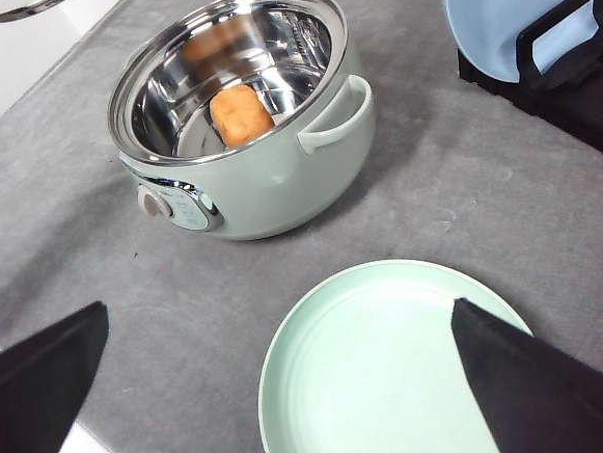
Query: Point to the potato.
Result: x=241, y=112
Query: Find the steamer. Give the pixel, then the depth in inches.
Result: x=251, y=177, 14.8 in
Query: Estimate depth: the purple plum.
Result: no purple plum visible
